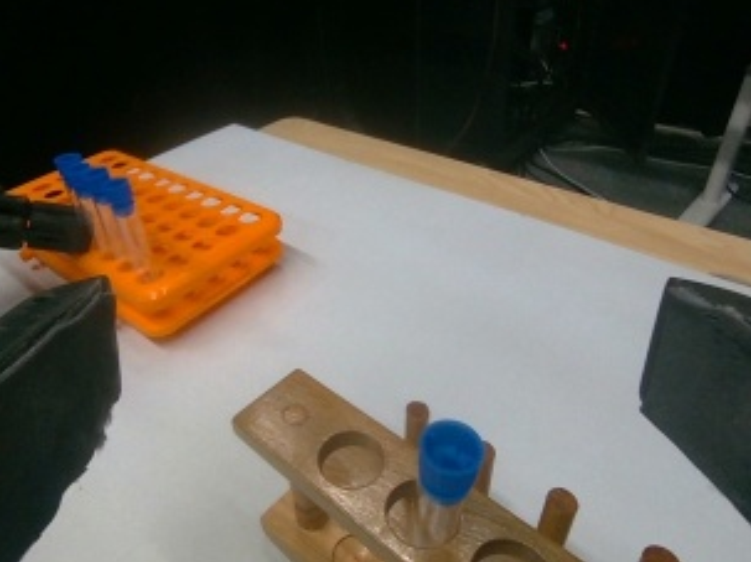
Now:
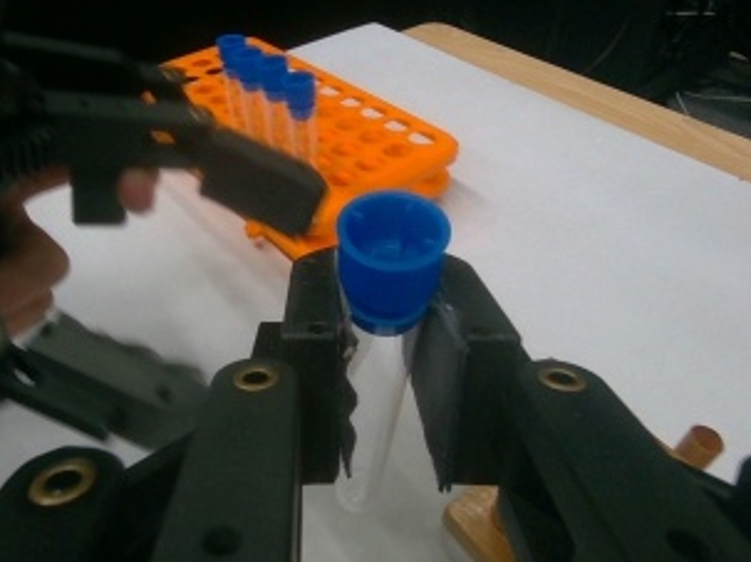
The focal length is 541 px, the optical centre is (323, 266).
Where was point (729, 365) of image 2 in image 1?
[504, 362]
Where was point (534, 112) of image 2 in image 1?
[363, 183]
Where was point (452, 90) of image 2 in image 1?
[296, 173]
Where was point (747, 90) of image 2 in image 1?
[596, 140]
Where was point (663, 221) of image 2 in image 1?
[460, 257]
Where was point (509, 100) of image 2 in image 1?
[343, 175]
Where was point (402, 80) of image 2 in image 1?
[254, 170]
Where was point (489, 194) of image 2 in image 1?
[321, 256]
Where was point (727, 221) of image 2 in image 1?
[510, 250]
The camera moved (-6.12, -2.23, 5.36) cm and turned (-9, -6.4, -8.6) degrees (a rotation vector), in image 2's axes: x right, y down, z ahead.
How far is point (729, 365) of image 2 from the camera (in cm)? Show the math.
Match in image 1: (504, 362)
Lens distortion: small
Corrected for the turn = (504, 362) rotated by (9, 6.4, 8.6) degrees = (559, 310)
Shift in x = 559 − 729 = -170 px
Pixels from centre = 559 − 323 = 236 px
Depth = (focal length × move right − pixels from centre × move ahead) / shift = (541 × (-6.12) − 236 × 5.36) / (-170) = (-3310.92 − 1264.96) / (-170) = -4575.88 / (-170) = 26.9 cm
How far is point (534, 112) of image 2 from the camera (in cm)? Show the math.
Match in image 1: (363, 183)
Lens distortion: small
Corrected for the turn = (363, 183) rotated by (9, 6.4, 8.6) degrees = (446, 103)
Shift in x = 446 − 534 = -88 px
Pixels from centre = 446 − 323 = 123 px
Depth = (focal length × move right − pixels from centre × move ahead) / shift = (541 × (-6.12) − 123 × 5.36) / (-88) = (-3310.92 − 659.28) / (-88) = -3970.2 / (-88) = 45.1 cm
